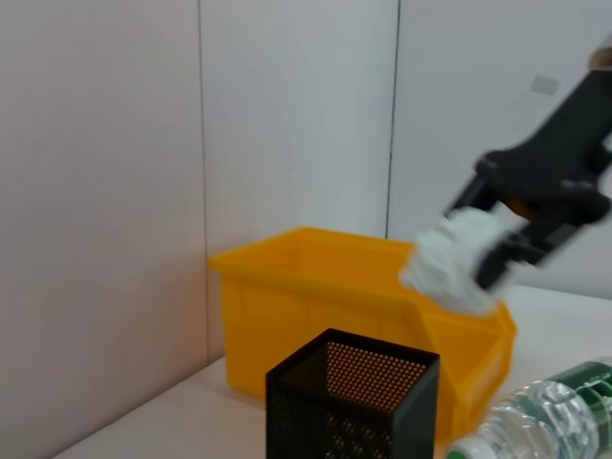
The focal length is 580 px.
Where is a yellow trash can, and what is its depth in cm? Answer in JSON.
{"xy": [316, 305], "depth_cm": 42.4}
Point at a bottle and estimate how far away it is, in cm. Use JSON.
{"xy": [547, 416], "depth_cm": 37.7}
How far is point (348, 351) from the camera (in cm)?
35.3
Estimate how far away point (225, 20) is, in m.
0.51
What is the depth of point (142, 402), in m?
0.49
